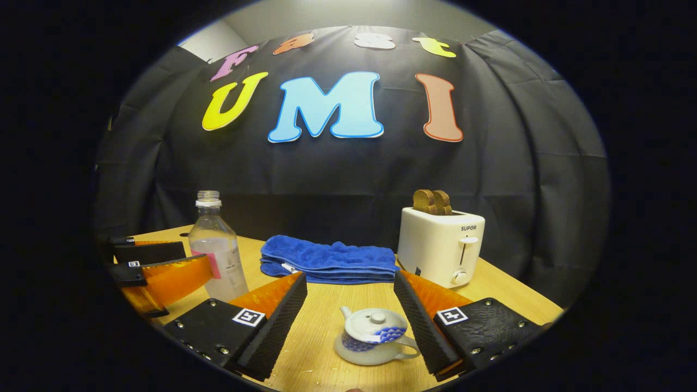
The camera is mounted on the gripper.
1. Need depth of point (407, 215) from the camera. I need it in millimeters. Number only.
397
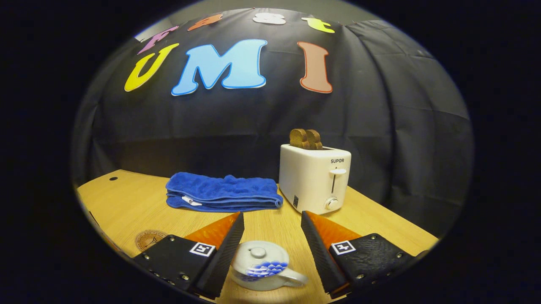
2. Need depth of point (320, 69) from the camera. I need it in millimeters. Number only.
447
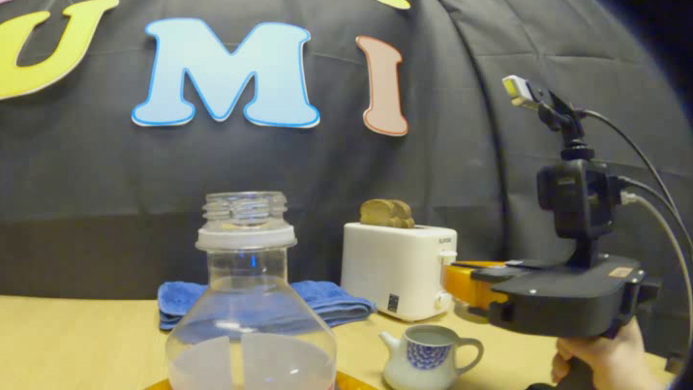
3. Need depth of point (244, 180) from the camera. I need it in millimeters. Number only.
575
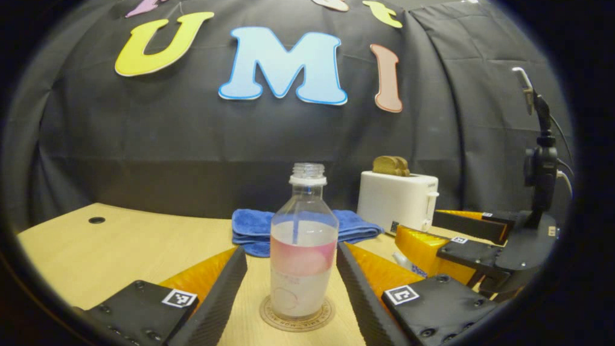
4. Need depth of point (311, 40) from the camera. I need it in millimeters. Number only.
506
